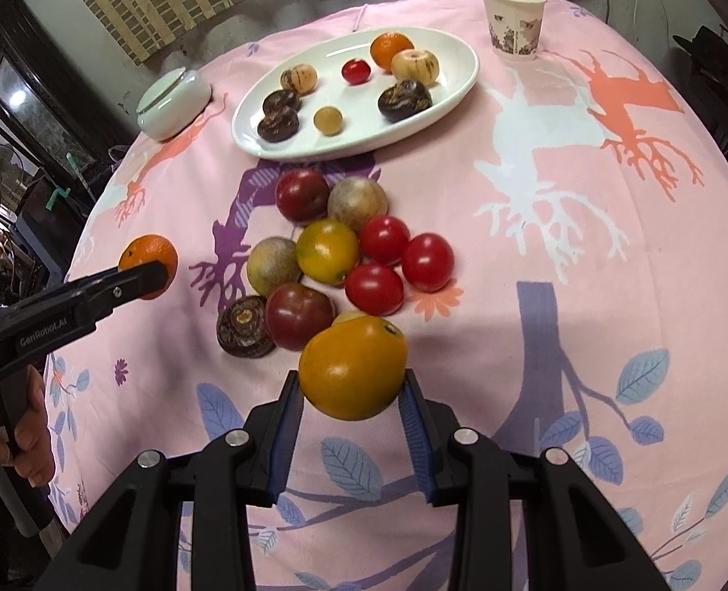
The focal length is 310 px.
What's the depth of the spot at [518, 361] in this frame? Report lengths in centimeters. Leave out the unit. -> 15.2
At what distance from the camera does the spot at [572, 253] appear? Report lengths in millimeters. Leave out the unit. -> 160
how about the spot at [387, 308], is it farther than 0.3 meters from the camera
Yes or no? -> No.
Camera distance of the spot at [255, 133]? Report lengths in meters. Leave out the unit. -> 0.279
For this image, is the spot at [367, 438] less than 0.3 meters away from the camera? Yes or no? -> Yes.
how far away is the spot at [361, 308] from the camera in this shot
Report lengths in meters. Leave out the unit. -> 0.175
